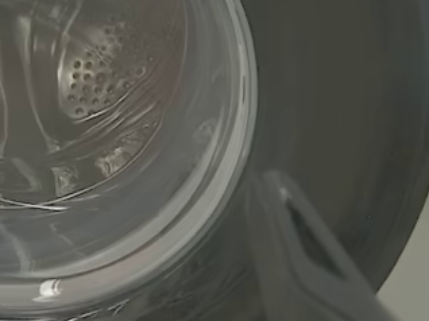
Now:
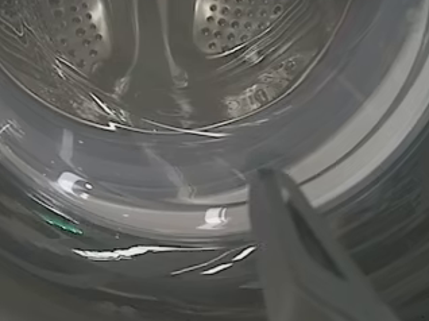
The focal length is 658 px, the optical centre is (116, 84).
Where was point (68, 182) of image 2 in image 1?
out of view
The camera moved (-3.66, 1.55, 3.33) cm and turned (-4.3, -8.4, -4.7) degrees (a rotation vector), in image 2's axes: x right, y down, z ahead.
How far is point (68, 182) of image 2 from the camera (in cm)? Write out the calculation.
Same point in image 1: out of view, so can't triangulate
Depth ≈ 43.2 cm
